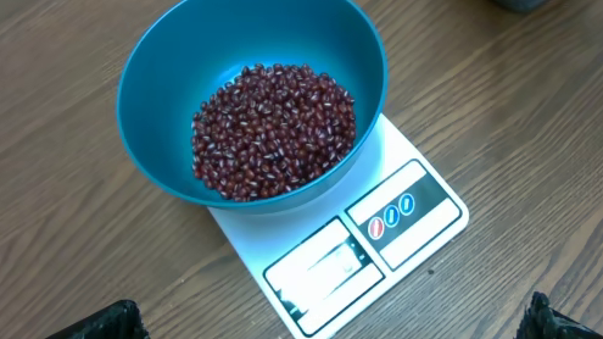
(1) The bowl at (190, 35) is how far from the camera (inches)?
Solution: 11.6
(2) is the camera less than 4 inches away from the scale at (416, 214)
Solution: No.
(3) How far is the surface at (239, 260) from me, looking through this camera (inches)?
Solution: 12.0
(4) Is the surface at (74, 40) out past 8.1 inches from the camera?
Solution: Yes.
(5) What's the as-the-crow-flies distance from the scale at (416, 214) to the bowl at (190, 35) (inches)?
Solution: 8.1
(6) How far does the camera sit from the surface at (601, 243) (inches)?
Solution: 10.4
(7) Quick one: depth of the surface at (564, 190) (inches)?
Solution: 11.2
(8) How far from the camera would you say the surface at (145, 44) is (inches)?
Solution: 10.7
